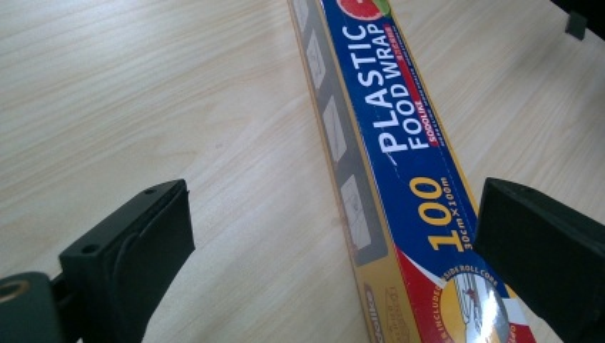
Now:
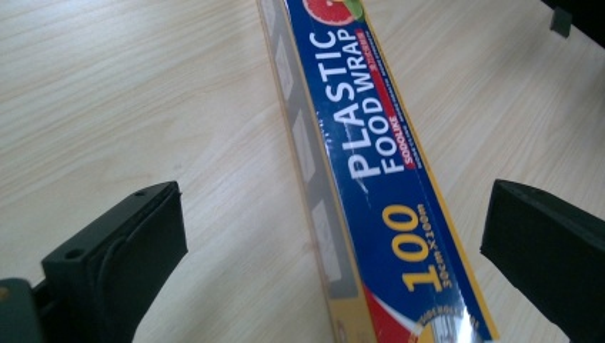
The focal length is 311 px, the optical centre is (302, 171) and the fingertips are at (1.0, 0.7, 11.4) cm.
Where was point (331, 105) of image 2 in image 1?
[363, 89]
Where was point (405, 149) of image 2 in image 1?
[430, 129]
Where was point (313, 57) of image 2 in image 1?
[346, 48]
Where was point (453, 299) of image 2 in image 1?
[473, 259]
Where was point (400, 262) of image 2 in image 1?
[426, 225]
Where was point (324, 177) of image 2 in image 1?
[356, 152]
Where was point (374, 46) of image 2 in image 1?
[400, 39]
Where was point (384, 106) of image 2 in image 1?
[410, 91]
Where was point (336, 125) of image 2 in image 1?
[367, 106]
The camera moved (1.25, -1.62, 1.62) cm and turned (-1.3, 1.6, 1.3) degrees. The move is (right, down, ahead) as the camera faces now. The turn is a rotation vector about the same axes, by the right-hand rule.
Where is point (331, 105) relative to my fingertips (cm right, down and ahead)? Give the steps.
In image 1: (363, 89)
Lens distortion: small
With the camera's turn undone = (363, 89) rotated by (1.3, -1.6, -1.3) degrees = (352, 81)
Parallax in y = 81 - 105 = -24 px
Pixels from centre = 81 - 171 = -90 px
Depth = (focal length · move down - pixels from centre · move ahead) / parallax = (311 · (-1.62) - (-90) · 1.62) / (-24) = (-503.82 - (-145.8)) / (-24) = -358.02 / (-24) = 14.9 cm
Right of the camera = (x - centre x) · depth / focal length = (331 - 302) · 14.9 / 311 = 1.4 cm
Down from the camera = (y - centre y) · depth / focal length = (105 - 171) · 14.9 / 311 = -3.2 cm
Offset = (right, down, depth) - fingertips = (1.4, -3.2, 14.9) - (1.0, 0.7, 11.4) = (0.4, -3.9, 3.5) cm
Is that point where the fingertips would close? no
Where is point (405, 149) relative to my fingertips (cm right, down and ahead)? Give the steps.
In image 1: (430, 129)
Lens distortion: small
With the camera's turn undone = (430, 129) rotated by (1.3, -1.6, -1.3) degrees = (419, 120)
Parallax in y = 120 - 149 = -29 px
Pixels from centre = 120 - 171 = -51 px
Depth = (focal length · move down - pixels from centre · move ahead) / parallax = (311 · (-1.62) - (-51) · 1.62) / (-29) = (-503.82 - (-82.62)) / (-29) = -421.2 / (-29) = 14.5 cm
Right of the camera = (x - centre x) · depth / focal length = (405 - 302) · 14.5 / 311 = 4.8 cm
Down from the camera = (y - centre y) · depth / focal length = (149 - 171) · 14.5 / 311 = -1.0 cm
Offset = (right, down, depth) - fingertips = (4.8, -1.0, 14.5) - (1.0, 0.7, 11.4) = (3.8, -1.7, 3.1) cm
Is that point where the fingertips would close? no
